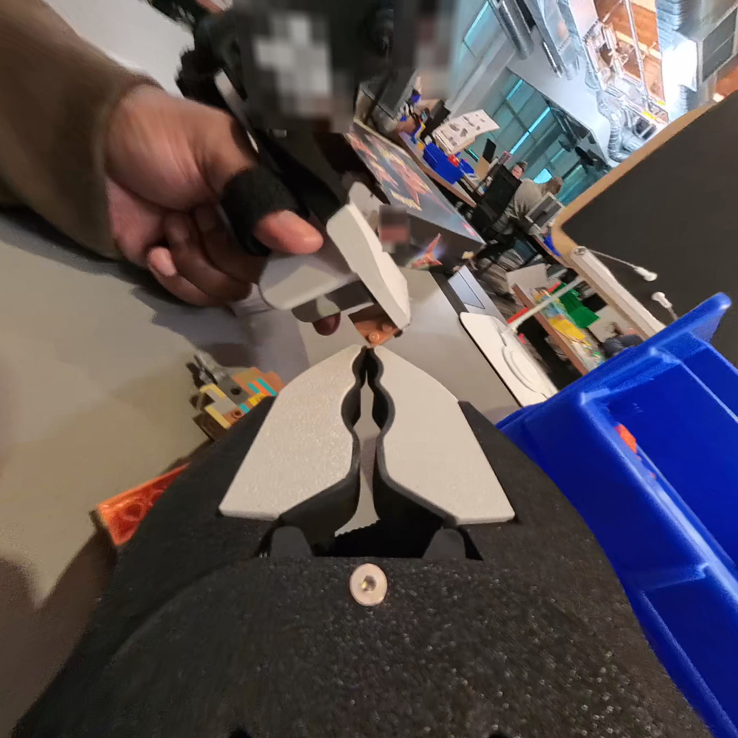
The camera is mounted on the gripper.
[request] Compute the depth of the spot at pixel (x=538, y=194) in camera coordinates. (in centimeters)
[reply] 344.1 cm
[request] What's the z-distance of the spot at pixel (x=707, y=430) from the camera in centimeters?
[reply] 28.7 cm
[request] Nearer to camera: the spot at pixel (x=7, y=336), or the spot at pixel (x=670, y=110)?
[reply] The spot at pixel (x=7, y=336)
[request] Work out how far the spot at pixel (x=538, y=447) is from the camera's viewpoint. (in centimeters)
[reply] 13.1 cm
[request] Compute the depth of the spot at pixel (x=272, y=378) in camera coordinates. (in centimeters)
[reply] 18.1 cm
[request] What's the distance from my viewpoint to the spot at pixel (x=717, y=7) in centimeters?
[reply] 254.2 cm
